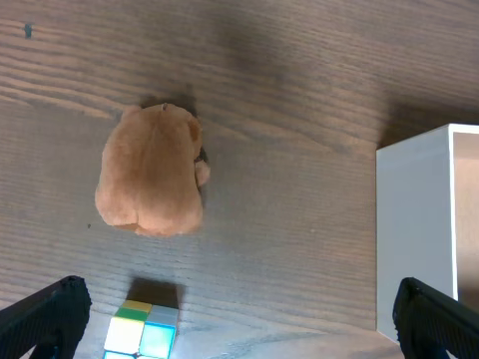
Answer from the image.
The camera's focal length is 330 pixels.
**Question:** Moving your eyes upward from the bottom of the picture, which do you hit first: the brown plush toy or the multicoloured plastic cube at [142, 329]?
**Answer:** the multicoloured plastic cube

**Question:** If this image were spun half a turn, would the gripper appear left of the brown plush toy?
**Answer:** yes

